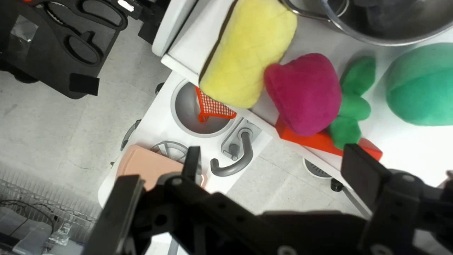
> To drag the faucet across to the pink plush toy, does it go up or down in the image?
Up.
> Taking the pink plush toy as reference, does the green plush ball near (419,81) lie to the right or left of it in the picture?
Right.
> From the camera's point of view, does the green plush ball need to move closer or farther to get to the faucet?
Farther.
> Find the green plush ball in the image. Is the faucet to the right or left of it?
Left.
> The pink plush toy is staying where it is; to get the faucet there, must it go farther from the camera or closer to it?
Closer.
